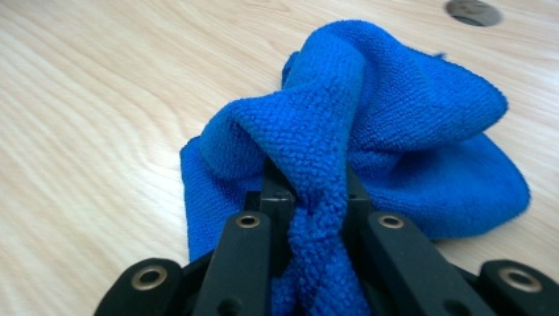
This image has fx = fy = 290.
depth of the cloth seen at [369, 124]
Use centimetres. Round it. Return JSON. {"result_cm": 11}
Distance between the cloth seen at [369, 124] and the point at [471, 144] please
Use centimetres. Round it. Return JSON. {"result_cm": 8}
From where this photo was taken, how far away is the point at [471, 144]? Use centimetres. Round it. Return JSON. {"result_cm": 16}
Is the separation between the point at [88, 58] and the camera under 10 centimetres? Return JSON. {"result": false}
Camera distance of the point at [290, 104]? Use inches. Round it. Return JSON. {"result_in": 3}
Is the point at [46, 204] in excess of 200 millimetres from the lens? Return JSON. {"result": false}
